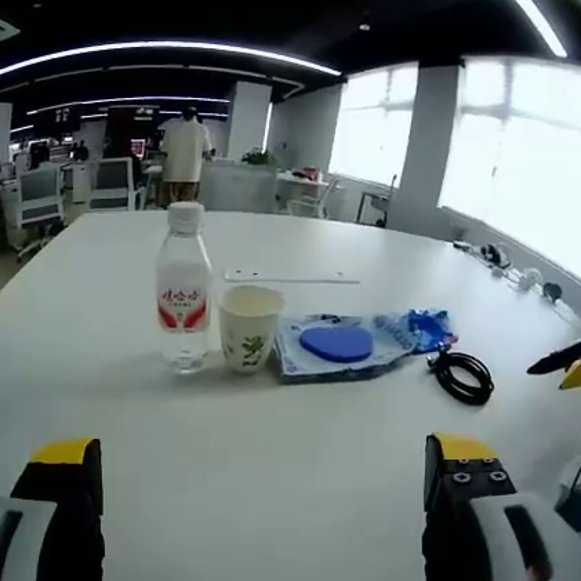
[request] Determine whether the paper cup is narrower than 3 centimeters.
[reply] no
[request] What would a ruler say the paper cup is, lengthwise? Answer in a sentence.
[reply] I'd say 10 centimeters.
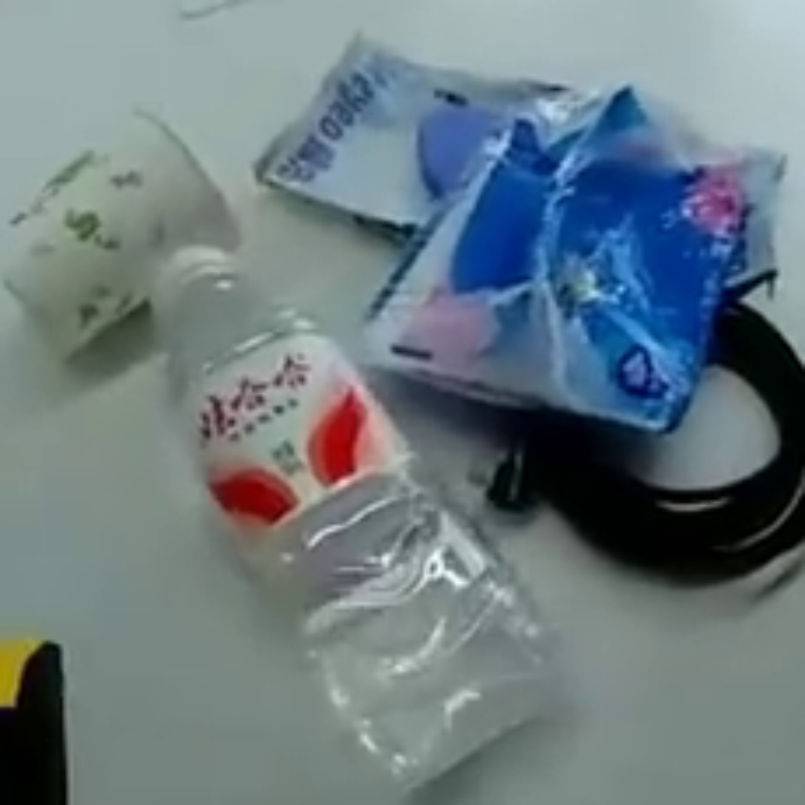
[request] Determine whether the small blue packet at pixel [610, 306] is narrower than 23 centimeters.
[reply] yes
